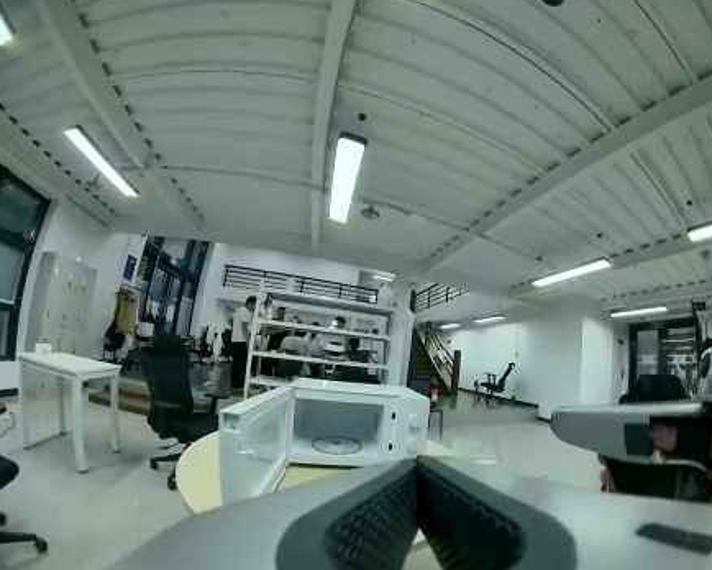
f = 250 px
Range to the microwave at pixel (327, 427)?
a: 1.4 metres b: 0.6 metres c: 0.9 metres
c: 0.9 metres
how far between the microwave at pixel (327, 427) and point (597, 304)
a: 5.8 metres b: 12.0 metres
a: 5.8 metres
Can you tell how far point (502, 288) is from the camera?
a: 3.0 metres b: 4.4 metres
b: 4.4 metres
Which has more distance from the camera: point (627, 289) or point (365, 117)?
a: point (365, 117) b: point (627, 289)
b: point (627, 289)
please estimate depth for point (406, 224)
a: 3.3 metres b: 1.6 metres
a: 3.3 metres
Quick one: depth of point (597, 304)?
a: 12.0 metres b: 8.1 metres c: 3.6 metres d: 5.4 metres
c: 3.6 metres
